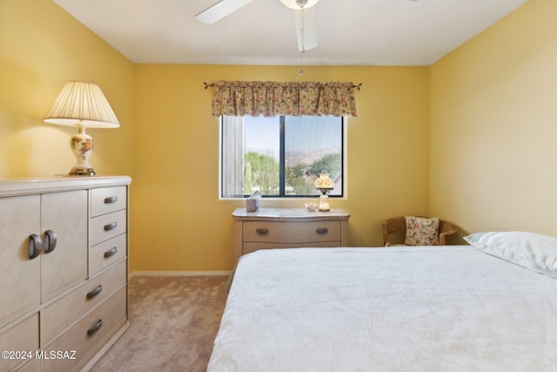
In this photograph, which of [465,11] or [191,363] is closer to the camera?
[191,363]

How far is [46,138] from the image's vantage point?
1.91 meters

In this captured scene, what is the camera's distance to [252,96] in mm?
2988

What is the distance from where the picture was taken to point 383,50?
2699 mm

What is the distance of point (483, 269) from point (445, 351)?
89 cm

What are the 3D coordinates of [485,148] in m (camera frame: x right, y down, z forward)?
(1.88, -0.34, 2.28)

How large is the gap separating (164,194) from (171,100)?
3.75 feet

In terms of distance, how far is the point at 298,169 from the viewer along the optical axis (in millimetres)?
3273

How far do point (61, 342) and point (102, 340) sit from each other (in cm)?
39

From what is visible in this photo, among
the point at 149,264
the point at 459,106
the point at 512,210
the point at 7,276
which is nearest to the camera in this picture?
the point at 7,276

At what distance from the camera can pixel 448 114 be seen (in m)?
2.76

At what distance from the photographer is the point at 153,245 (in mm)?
3074

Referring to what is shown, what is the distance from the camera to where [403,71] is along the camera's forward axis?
3.09 m

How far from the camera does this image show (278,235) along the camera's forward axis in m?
2.61

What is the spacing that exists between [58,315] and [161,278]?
1673 mm

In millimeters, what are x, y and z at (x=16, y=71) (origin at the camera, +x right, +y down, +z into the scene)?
(-1743, -757, 1666)

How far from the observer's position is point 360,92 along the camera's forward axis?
3092 millimetres

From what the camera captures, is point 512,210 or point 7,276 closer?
point 7,276

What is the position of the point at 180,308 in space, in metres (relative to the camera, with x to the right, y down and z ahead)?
(-0.91, 1.14, 2.33)

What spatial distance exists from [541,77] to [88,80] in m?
3.67

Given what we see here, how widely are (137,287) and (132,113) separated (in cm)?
200

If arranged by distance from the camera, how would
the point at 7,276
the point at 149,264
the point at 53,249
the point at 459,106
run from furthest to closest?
the point at 149,264 > the point at 459,106 > the point at 53,249 > the point at 7,276

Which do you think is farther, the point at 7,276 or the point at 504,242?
the point at 504,242
